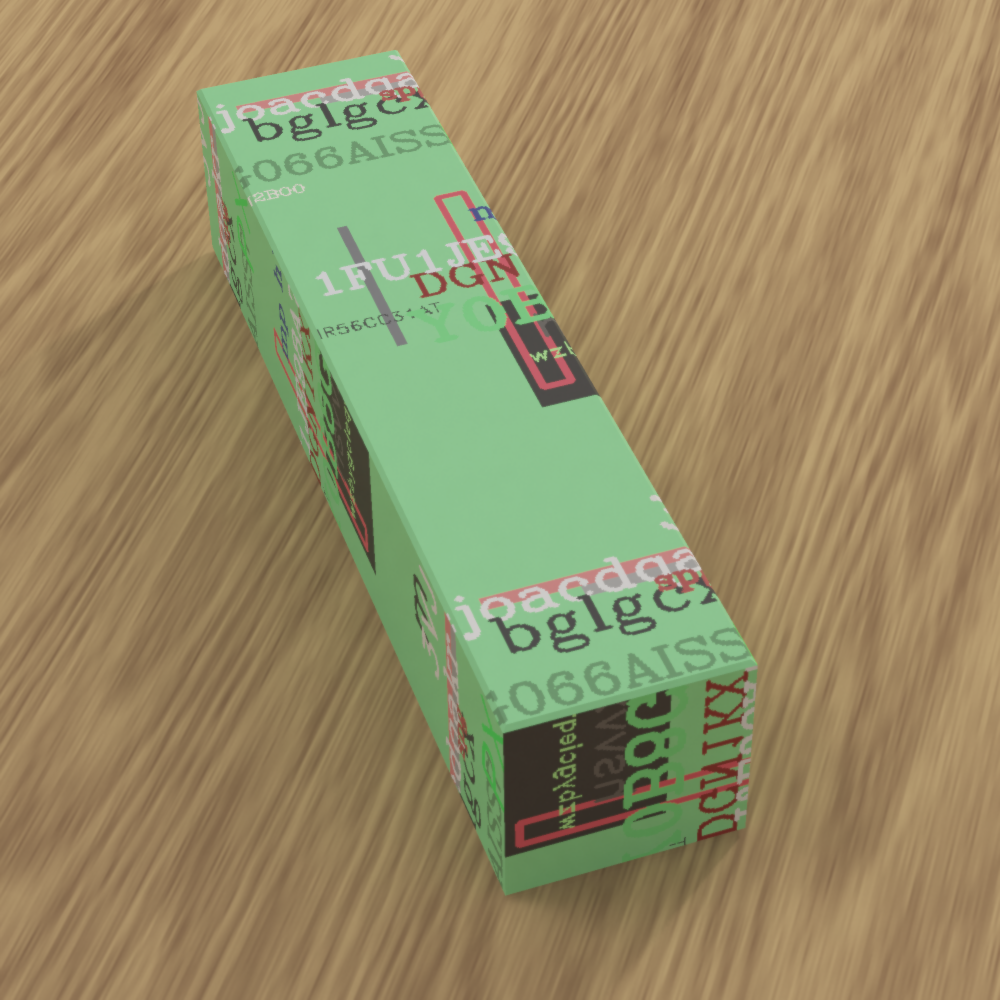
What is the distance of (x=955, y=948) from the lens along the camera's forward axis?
0.422 metres

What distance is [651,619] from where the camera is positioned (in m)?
0.420

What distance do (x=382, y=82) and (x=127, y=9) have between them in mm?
116

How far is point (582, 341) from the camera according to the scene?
532 mm

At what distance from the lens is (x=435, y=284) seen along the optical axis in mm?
482

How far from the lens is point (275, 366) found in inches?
20.34

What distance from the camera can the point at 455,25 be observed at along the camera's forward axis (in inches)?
24.25

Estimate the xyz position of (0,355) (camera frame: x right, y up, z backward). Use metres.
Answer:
(-0.098, 0.028, -0.531)

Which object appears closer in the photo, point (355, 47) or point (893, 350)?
point (893, 350)

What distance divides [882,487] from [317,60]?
181mm

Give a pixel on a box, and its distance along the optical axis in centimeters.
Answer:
[477, 479], 44.4 centimeters

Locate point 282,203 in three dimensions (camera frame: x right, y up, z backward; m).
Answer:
(-0.040, 0.055, -0.500)

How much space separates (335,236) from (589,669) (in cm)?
11.8

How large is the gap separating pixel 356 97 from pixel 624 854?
0.558 feet

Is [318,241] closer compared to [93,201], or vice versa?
[318,241]

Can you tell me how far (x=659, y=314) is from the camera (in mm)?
538

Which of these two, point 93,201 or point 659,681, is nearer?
point 659,681

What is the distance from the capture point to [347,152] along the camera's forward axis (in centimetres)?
51.2
